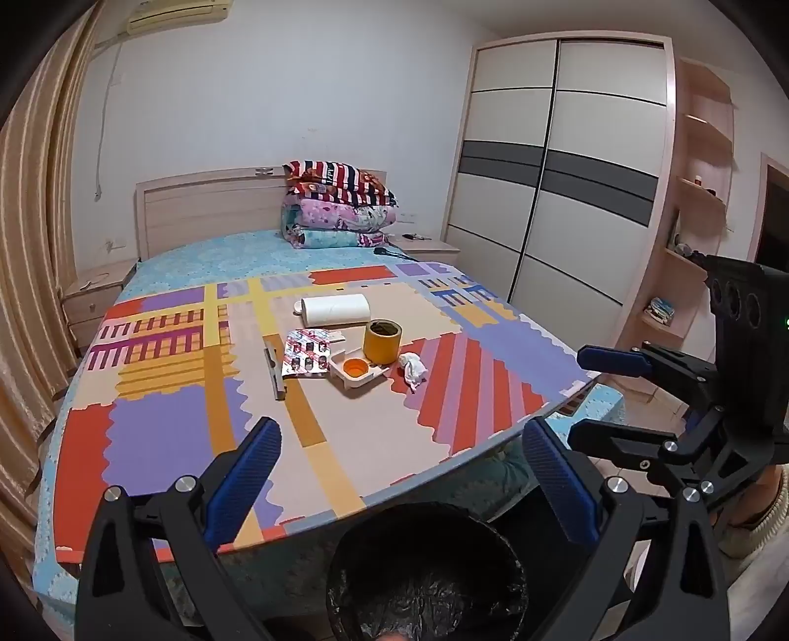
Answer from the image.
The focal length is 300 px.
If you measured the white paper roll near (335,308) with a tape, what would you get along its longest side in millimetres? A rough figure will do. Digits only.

106

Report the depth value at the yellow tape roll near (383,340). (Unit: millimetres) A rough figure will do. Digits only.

374

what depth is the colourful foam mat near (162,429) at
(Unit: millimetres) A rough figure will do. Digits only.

231

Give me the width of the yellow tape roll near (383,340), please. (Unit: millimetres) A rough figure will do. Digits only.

47

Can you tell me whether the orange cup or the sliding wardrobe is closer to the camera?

orange cup

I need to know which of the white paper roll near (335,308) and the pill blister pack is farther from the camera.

white paper roll

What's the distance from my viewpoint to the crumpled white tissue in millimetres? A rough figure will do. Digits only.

368

